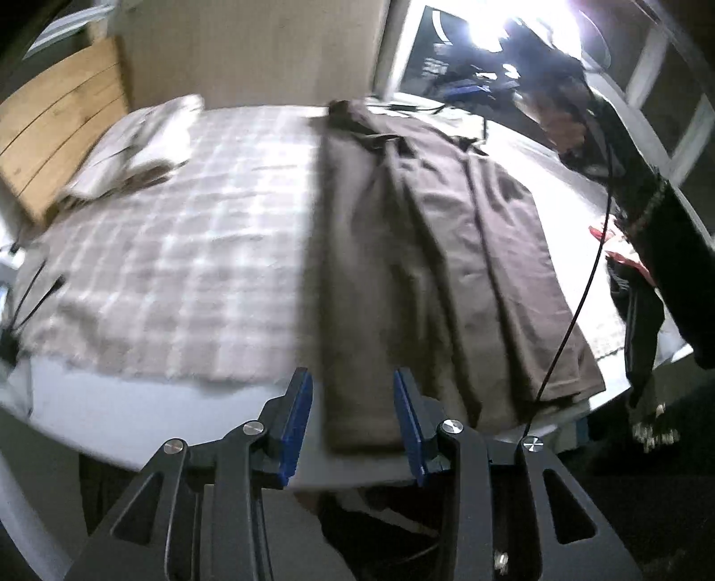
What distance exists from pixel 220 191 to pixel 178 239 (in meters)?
0.093

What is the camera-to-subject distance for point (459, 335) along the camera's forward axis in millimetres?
231

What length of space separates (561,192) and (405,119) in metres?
0.423

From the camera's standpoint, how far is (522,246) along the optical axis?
309mm

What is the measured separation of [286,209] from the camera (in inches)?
12.29

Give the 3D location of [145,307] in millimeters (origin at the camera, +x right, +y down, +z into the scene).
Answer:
(-202, 6, 217)

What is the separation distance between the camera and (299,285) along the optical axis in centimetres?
26.0

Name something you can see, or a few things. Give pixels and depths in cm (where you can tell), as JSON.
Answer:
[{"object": "window", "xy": [426, 58]}, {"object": "black cable", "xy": [583, 299]}, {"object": "plaid blanket", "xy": [179, 250], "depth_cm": 25.7}, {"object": "dark garment", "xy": [639, 322]}, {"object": "brown garment", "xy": [429, 250], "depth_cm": 27.9}]

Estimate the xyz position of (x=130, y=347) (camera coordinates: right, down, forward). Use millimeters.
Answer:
(-206, 43, 195)

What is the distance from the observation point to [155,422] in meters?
0.170

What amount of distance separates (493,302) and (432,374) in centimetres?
10.8

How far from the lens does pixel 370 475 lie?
18.0cm

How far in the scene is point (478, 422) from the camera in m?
0.194

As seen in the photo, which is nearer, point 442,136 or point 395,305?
point 395,305

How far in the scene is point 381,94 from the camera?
21.75 inches

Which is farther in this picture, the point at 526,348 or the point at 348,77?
the point at 348,77

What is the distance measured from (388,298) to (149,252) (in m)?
0.267
